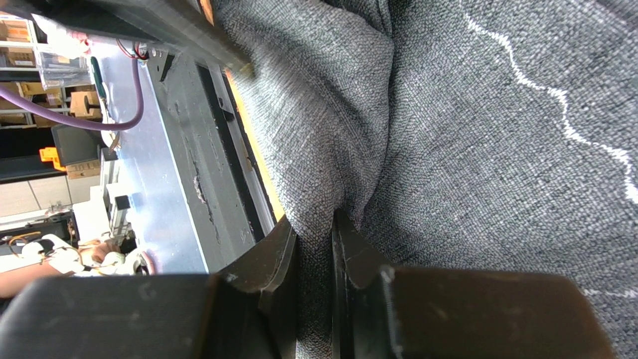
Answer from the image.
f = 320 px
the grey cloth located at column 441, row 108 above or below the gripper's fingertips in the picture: above
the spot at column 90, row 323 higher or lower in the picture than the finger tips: lower
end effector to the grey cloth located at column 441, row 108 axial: 5 mm
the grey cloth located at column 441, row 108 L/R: right
